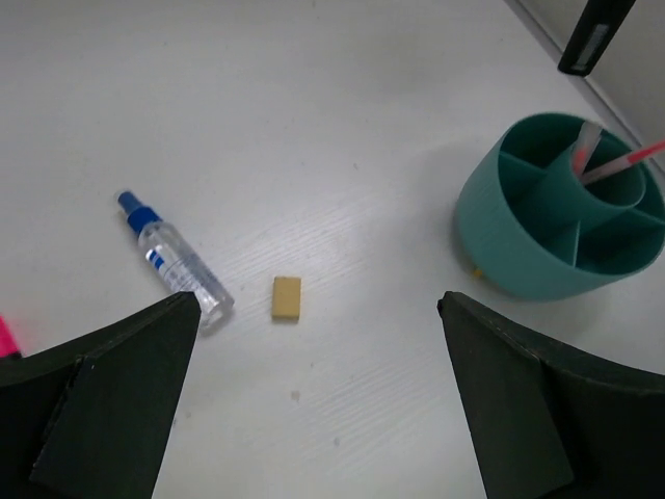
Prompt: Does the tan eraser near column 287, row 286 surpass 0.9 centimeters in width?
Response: Yes.

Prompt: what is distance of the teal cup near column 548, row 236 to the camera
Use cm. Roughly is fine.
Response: Roughly 33 centimeters from the viewpoint.

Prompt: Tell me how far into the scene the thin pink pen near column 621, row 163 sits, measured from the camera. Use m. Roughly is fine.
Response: Roughly 0.30 meters.

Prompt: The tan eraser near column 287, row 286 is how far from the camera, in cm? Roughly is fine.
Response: It's 33 centimeters away.

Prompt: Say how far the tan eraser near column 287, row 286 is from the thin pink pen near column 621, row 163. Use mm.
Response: I get 271 millimeters.

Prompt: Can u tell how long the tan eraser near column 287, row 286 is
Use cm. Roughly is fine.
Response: Best guess, 3 centimeters.

